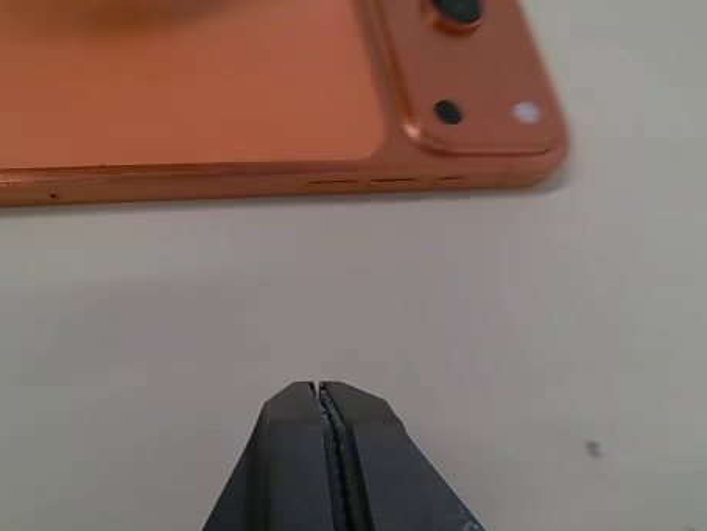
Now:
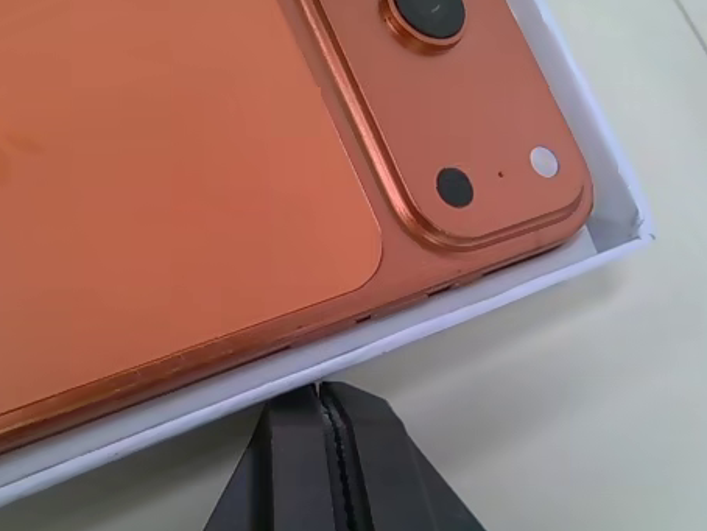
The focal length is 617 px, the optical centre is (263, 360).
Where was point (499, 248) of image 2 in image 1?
moved
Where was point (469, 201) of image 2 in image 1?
moved
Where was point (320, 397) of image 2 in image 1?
on the gripper
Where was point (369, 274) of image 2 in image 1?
moved
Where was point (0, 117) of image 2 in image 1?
out of view
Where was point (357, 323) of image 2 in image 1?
moved
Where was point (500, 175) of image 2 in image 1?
moved
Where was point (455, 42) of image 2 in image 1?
moved
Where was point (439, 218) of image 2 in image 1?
moved
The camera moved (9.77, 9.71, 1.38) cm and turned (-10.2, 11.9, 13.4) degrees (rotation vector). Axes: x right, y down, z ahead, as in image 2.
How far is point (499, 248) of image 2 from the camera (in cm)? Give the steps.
Match in image 1: it moved, so can't triangulate
Estimated depth ≈ 10.2 cm
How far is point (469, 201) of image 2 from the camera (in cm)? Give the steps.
Match in image 1: it moved, so can't triangulate
Estimated depth ≈ 9.9 cm
